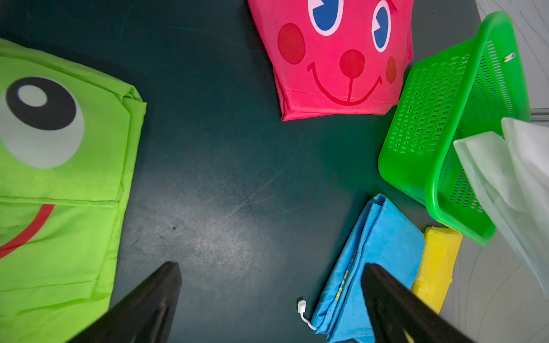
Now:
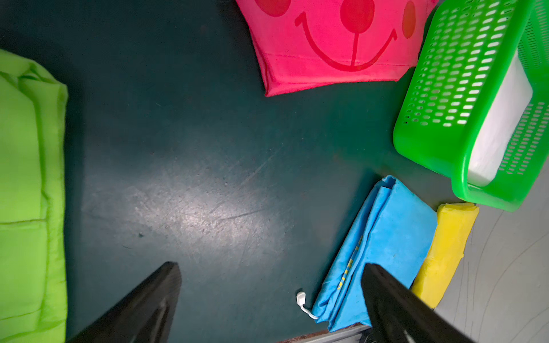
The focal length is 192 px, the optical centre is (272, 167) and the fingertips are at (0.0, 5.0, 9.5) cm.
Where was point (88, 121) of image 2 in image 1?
[152, 131]
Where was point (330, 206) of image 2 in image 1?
[329, 219]
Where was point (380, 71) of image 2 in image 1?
[370, 106]
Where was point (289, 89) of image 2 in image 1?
[300, 116]
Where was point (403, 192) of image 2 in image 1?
[392, 210]
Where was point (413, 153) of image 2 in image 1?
[394, 179]
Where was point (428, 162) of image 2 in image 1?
[406, 188]
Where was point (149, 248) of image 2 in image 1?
[179, 240]
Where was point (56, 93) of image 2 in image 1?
[142, 108]
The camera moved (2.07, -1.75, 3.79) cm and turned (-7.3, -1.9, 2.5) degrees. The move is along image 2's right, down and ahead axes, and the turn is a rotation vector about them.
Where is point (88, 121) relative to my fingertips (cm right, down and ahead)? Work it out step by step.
Match in image 1: (152, 131)
Lens distortion: small
With the camera's turn undone = (152, 131) rotated by (7.3, 1.9, -2.5) degrees = (155, 111)
Parallax in x = 155 - 88 = 67 px
Pixels from centre = 155 - 272 = -117 px
Depth = (focal length * move right - pixels from centre * move ahead) / parallax = (192 * 2.07 - (-117) * 3.79) / 67 = (397.44 - (-443.43)) / 67 = 840.87 / 67 = 12.6 cm
Right of the camera ≈ -12.1 cm
Down from the camera ≈ -2.8 cm
From the fingertips = (right, down, depth) - fingertips = (-12.1, -2.8, 12.6) - (0.0, 5.0, 9.5) = (-12.1, -7.8, 3.1) cm
Between the fingers? no
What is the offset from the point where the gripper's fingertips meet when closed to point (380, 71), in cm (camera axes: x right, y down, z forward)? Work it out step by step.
Match in image 1: (370, 106)
Lens distortion: small
With the camera's turn undone = (370, 106) rotated by (7.3, 1.9, -2.5) degrees = (380, 72)
Parallax in y = 72 - 71 = 1 px, too small to triangulate
Depth ≈ 21.8 cm
Right of the camera ≈ 12.3 cm
Down from the camera ≈ -10.2 cm
From the fingertips = (right, down, depth) - fingertips = (12.3, -10.2, 21.8) - (0.0, 5.0, 9.5) = (12.3, -15.2, 12.3) cm
Between the fingers? no
